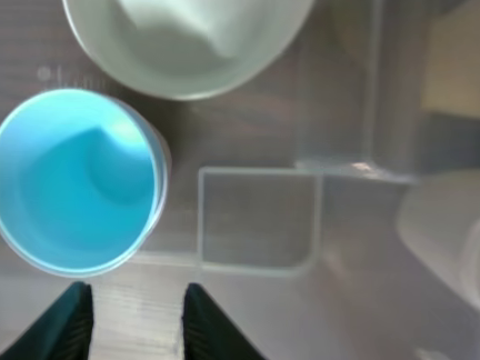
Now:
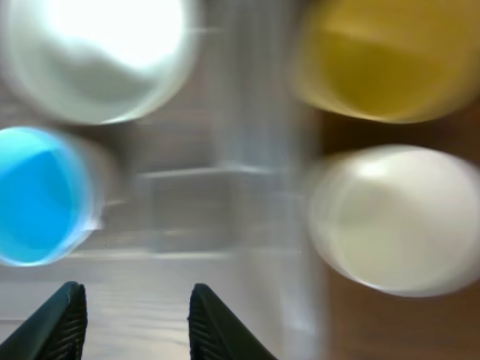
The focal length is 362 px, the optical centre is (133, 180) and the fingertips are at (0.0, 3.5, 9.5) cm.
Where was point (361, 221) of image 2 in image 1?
out of view
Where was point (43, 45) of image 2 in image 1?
out of view
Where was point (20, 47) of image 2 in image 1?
out of view
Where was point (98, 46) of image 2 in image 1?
[173, 5]
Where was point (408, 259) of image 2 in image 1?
out of view
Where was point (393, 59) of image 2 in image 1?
out of view
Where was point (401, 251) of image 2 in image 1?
out of view
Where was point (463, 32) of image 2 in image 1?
out of view
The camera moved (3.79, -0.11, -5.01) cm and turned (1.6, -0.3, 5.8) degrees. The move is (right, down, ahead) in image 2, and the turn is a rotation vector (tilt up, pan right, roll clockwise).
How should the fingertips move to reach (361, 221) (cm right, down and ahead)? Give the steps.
Same point in image 1: out of view, so can't triangulate
Depth by eye ≈ 20.3 cm
Right of the camera = (x - centre x) · depth / focal length = (361 - 133) · 20.3 / 362 = 12.8 cm
Down from the camera = (y - centre y) · depth / focal length = (221 - 180) · 20.3 / 362 = 2.3 cm
Offset = (right, down, depth) - fingertips = (12.8, 2.3, 20.3) - (0.0, 3.5, 9.5) = (12.8, -1.2, 10.8) cm
Between the fingers? no
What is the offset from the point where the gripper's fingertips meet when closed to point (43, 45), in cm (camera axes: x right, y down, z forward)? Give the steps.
Same point in image 1: out of view, so can't triangulate
Depth by eye ≈ 25.5 cm
Right of the camera = (x - centre x) · depth / focal length = (43 - 133) · 25.5 / 362 = -6.3 cm
Down from the camera = (y - centre y) · depth / focal length = (45 - 180) · 25.5 / 362 = -9.5 cm
Offset = (right, down, depth) - fingertips = (-6.3, -9.5, 25.5) - (0.0, 3.5, 9.5) = (-6.3, -13.0, 16.0) cm
Between the fingers? no
